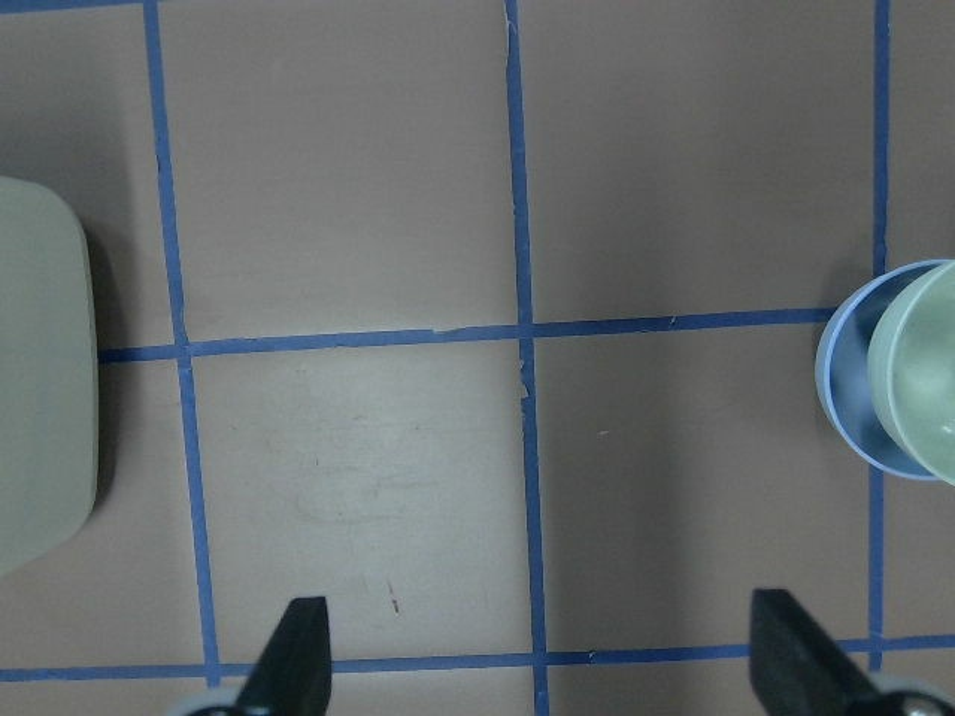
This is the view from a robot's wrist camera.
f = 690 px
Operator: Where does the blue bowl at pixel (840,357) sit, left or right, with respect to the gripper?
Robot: right
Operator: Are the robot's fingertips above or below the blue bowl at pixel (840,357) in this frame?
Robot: below
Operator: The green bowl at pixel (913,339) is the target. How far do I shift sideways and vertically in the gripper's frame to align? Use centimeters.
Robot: right by 27.2 cm and up by 3.8 cm
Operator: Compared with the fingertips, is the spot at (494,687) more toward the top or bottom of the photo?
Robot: bottom
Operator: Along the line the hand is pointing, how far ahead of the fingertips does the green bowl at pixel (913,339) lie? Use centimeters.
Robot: 30.7 cm
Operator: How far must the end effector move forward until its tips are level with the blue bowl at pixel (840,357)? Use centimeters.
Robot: 28.9 cm
